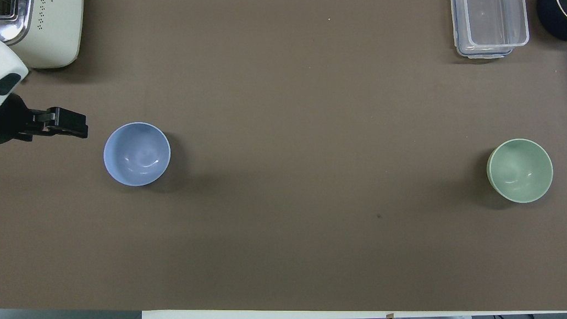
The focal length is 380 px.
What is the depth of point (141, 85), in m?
0.864
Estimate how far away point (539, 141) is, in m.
0.838
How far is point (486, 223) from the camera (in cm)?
83.2
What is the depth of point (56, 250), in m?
0.817
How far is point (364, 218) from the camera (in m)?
0.837
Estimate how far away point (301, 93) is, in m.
0.870
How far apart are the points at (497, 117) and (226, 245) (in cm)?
66.9
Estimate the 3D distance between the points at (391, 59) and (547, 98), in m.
0.364
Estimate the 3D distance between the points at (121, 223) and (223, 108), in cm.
33.6
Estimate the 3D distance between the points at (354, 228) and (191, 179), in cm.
37.9
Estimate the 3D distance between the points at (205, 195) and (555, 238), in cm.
77.9
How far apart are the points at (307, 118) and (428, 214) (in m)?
0.344
